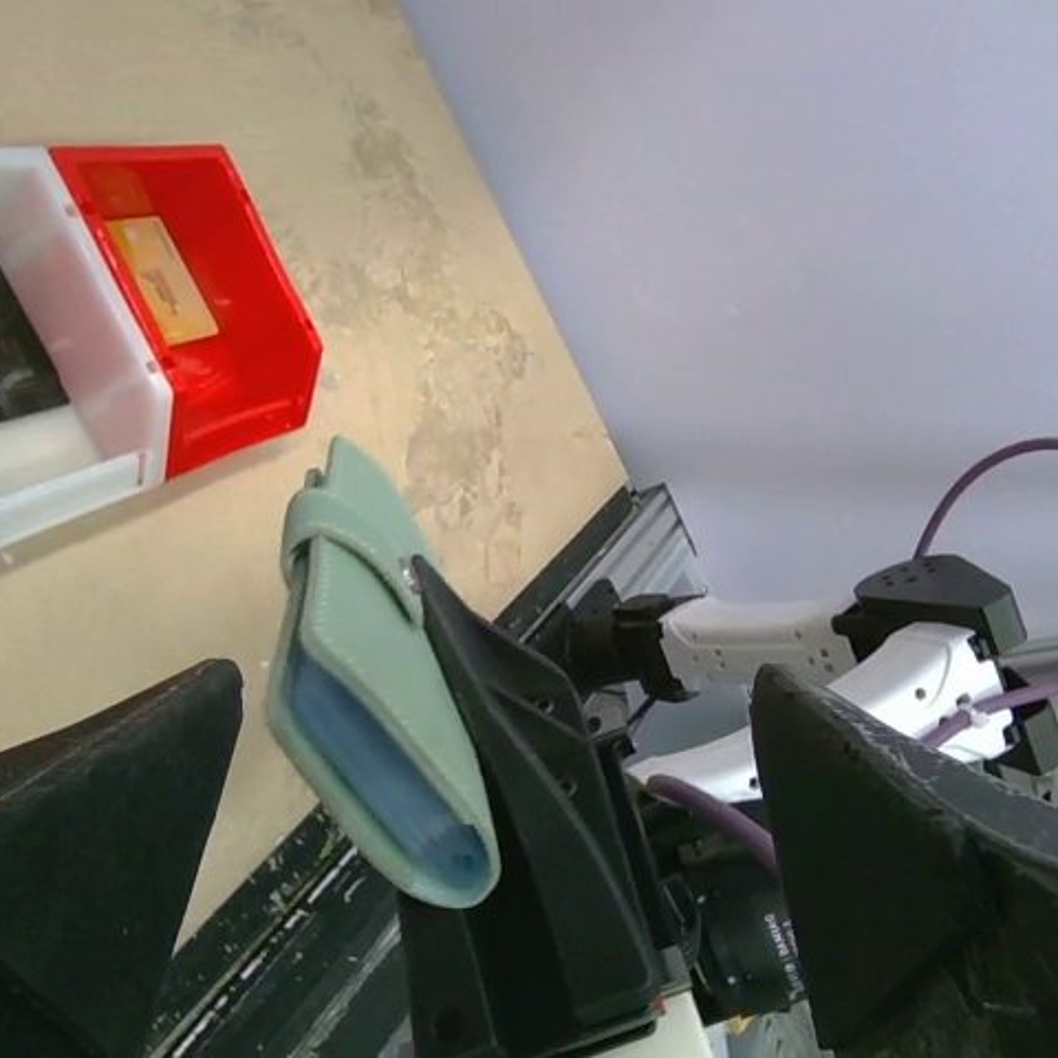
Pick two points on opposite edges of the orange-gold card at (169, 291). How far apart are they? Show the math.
Actual span ≈ 8.8 cm
Endpoints: (131, 218), (195, 341)
Span in pixels = sqrt((195 - 131)^2 + (341 - 218)^2) = 139 px
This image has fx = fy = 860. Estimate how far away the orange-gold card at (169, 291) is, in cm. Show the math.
Distance from the camera = focal length * actual span / span in pixels = 860 * 8.8 / 139 = 54.4 cm
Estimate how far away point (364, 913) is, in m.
0.570
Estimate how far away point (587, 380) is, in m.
1.008
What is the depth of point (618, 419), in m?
1.016
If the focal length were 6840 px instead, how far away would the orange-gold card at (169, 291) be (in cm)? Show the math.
Distance from the camera = focal length * actual span / span in pixels = 6840 * 8.8 / 139 = 433.0 cm
